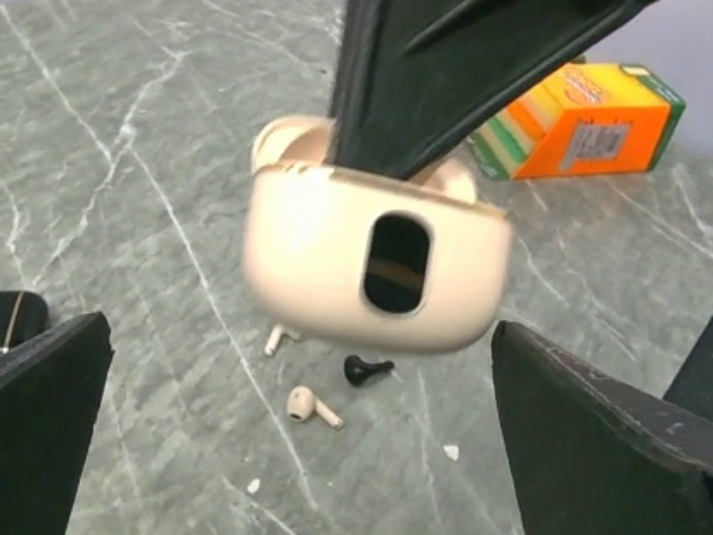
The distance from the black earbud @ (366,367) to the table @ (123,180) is 24.2 centimeters.
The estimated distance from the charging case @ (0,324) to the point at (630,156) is 49.2 centimeters.
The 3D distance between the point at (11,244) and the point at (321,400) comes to 23.1 centimeters.
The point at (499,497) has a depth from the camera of 35.0 centimeters.
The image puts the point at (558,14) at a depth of 15.5 centimeters.
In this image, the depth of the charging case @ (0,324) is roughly 35.7 centimeters.
